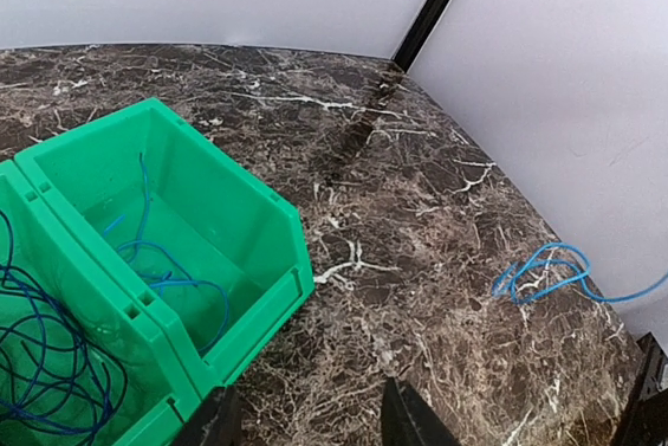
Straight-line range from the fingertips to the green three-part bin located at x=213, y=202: 21.2 cm.
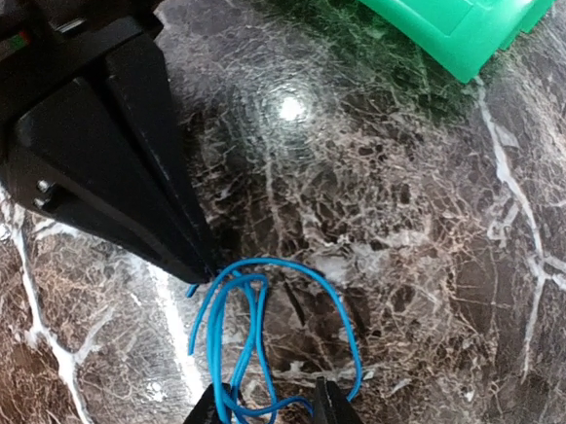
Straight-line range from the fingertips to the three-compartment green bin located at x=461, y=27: 13.6 cm.
